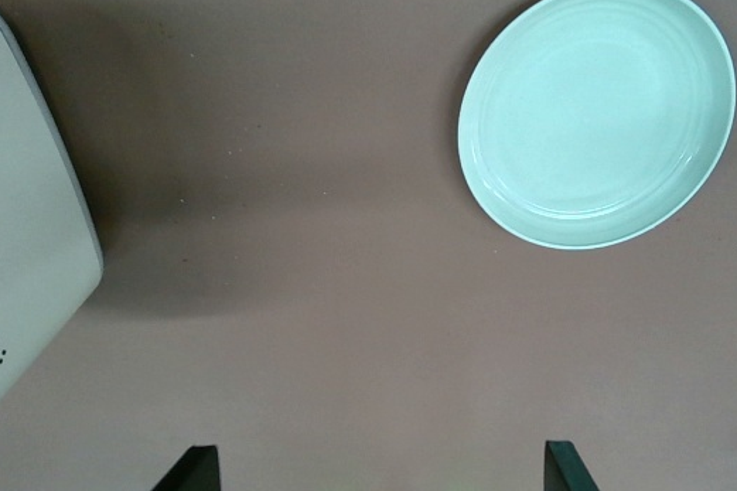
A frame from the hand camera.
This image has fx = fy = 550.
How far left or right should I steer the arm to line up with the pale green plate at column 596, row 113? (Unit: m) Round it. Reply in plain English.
Measured left/right from the fingertips, the pale green plate at column 596, row 113 sits 0.14 m to the right.

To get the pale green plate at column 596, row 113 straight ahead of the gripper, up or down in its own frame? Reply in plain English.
For pointing at the pale green plate at column 596, row 113, the required vertical shift in the gripper frame is up.

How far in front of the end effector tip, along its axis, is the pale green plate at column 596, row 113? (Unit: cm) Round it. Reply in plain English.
Depth-wise, along the approach, the pale green plate at column 596, row 113 lies in front of the fingers by 25 cm.

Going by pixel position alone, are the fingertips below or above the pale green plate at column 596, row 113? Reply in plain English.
In the 2D image, the fingertips are below the pale green plate at column 596, row 113.

